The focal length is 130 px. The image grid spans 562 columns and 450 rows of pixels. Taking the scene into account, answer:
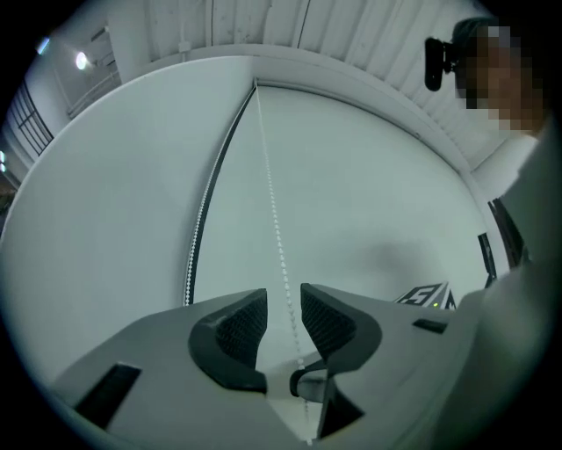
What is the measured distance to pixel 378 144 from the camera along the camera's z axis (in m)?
0.471

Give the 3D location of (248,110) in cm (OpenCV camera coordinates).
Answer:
(-13.3, -45.5, 43.0)

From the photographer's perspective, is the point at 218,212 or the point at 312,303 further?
the point at 218,212

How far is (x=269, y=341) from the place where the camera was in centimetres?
15.3

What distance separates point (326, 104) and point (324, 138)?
0.490 metres

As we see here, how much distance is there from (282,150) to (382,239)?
329mm

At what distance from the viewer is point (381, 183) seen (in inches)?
13.34

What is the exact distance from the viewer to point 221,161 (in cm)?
28.9

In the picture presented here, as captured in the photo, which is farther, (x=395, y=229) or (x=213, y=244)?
(x=395, y=229)

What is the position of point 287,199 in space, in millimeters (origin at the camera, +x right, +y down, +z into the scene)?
(13, -48, 261)

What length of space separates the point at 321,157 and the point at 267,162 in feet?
0.511

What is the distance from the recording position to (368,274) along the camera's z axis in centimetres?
21.5

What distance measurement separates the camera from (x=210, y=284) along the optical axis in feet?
0.578

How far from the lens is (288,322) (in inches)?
6.62

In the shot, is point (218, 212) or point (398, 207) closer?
point (218, 212)

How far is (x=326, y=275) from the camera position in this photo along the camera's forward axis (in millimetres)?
206

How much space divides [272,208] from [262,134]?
0.269 m

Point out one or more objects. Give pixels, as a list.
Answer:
- bead chain (273, 211)
